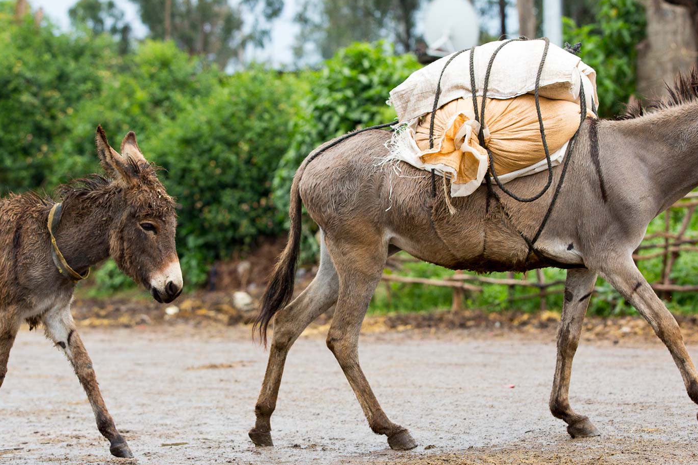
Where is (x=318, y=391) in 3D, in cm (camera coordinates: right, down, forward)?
(-24, 128, 736)

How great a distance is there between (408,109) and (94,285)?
1327 cm

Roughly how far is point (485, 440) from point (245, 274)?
10.2 metres

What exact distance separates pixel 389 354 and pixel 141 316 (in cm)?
571

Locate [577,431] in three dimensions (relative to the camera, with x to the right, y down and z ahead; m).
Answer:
(1.29, 1.12, 5.13)

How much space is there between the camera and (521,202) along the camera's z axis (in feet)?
16.7

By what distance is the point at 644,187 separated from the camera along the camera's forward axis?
16.6 feet

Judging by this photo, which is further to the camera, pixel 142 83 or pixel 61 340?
pixel 142 83

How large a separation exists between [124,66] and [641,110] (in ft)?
81.7

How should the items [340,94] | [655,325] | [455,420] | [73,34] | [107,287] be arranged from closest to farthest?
[655,325]
[455,420]
[340,94]
[107,287]
[73,34]

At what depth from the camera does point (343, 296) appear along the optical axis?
5340mm

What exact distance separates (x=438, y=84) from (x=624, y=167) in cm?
118

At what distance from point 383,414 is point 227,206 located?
10483 millimetres

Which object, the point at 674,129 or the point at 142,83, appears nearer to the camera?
the point at 674,129

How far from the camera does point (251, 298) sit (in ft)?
45.8

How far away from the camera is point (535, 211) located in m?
5.10

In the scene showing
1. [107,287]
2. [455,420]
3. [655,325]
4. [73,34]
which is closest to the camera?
[655,325]

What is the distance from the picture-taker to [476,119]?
5180 mm

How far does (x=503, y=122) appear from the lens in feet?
16.8

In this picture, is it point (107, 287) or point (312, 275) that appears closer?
point (312, 275)

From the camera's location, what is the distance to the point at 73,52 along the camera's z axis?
2009 centimetres

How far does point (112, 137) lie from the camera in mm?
17485

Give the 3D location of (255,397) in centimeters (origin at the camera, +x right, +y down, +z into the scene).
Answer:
(-73, 130, 721)
